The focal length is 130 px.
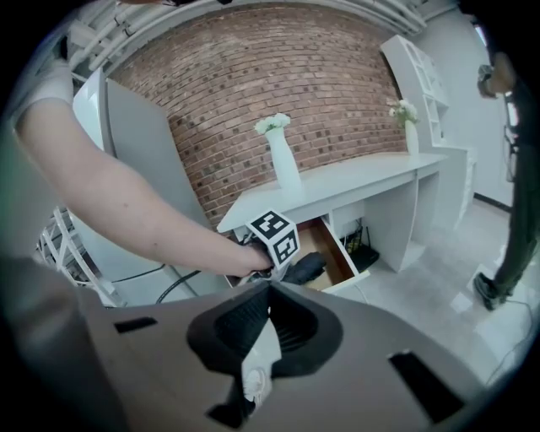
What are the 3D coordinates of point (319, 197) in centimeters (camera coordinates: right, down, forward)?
(12.6, -5.7, 31.7)

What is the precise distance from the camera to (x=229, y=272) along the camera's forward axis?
0.682 ft

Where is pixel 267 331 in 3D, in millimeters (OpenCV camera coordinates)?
(-19, 702, 645)

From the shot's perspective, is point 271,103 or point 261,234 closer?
point 261,234

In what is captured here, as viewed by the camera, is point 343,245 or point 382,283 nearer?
point 382,283

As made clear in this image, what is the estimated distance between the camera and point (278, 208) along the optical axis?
1.085ft

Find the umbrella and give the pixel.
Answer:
[305,269]

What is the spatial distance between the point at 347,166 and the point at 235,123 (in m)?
0.739

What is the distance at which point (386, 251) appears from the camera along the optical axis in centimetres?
72.8

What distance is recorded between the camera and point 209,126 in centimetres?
69.6

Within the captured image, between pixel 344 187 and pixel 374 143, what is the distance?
3.436ft

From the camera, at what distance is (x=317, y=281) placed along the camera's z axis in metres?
0.410

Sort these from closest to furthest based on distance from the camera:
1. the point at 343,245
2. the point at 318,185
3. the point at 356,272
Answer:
1. the point at 356,272
2. the point at 318,185
3. the point at 343,245

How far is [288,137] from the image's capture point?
0.789m

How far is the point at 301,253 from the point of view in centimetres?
49.3

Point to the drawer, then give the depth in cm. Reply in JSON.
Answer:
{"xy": [341, 254], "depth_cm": 36.8}

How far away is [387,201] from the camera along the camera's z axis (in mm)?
628

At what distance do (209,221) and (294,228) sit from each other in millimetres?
890

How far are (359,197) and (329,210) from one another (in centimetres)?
12.7
